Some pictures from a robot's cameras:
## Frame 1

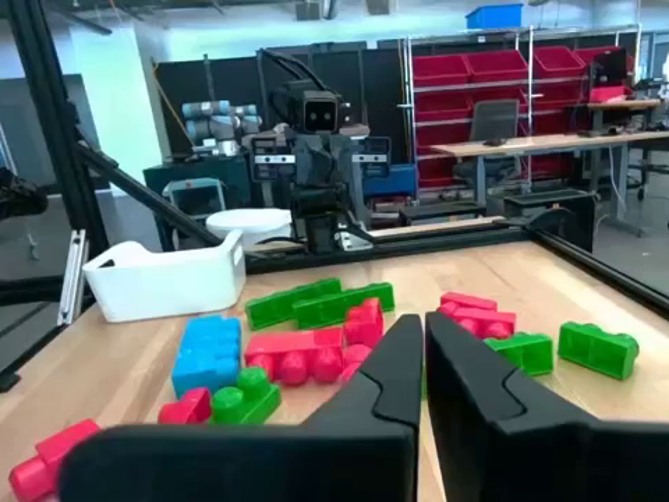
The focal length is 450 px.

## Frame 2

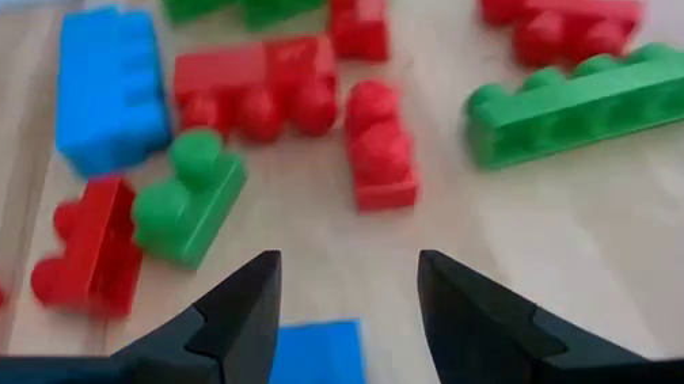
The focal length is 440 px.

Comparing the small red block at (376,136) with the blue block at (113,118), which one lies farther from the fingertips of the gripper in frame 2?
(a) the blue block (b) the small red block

(a) the blue block

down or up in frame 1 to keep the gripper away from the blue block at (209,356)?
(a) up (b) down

(a) up

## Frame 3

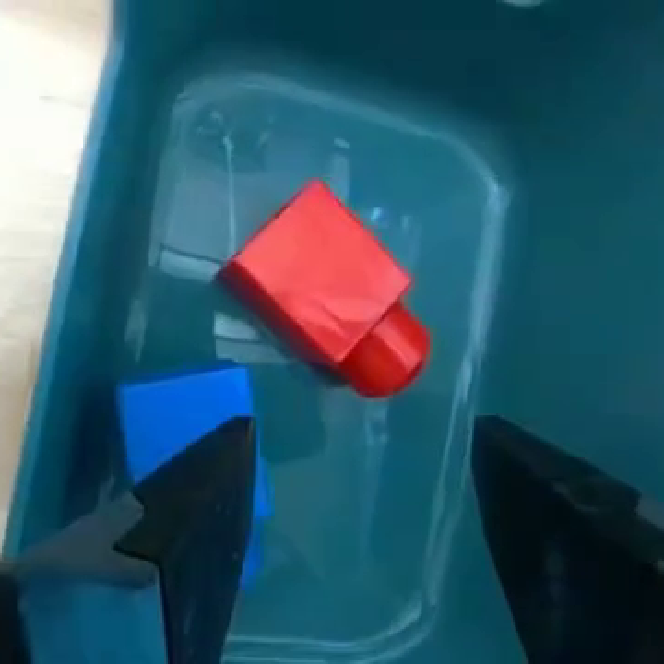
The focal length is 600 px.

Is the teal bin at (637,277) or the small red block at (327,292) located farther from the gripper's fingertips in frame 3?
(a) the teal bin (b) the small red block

(a) the teal bin

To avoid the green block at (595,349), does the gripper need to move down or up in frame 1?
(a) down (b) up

(b) up

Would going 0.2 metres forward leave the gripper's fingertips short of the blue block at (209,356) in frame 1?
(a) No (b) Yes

(b) Yes

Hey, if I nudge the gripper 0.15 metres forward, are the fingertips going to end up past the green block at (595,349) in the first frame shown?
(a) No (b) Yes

(a) No

